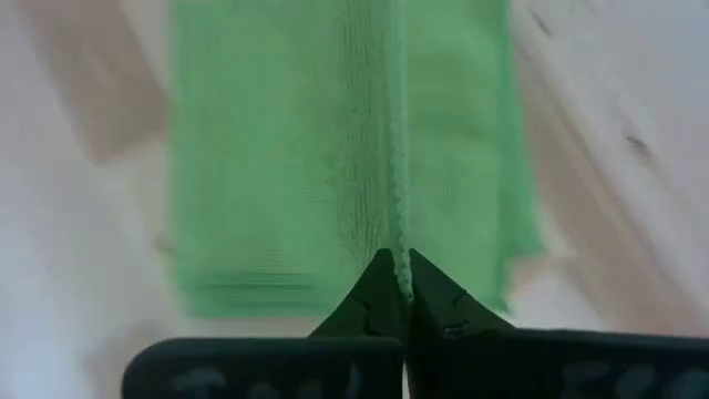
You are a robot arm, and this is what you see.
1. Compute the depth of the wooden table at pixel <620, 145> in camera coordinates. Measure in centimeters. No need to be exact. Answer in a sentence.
Measured from the camera, the wooden table at pixel <620, 145> is 18 centimeters away.
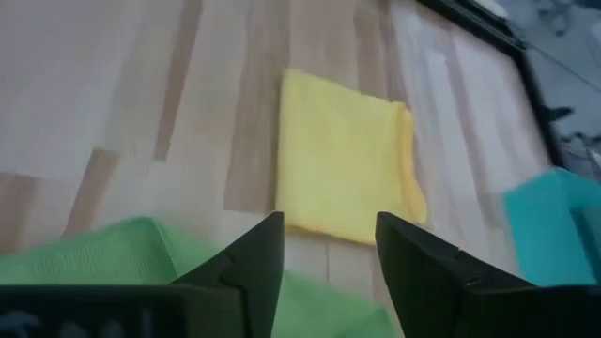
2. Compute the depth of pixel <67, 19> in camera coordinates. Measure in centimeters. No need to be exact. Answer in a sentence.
Measured from the camera, pixel <67, 19> is 22 centimeters away.
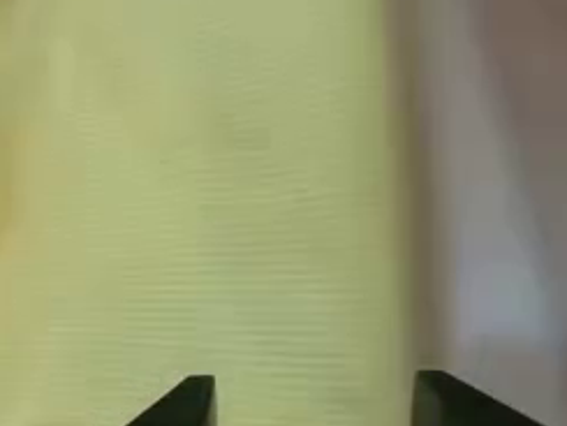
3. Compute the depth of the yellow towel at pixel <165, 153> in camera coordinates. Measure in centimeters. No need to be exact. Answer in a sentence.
Measured from the camera, the yellow towel at pixel <165, 153> is 16 centimeters away.
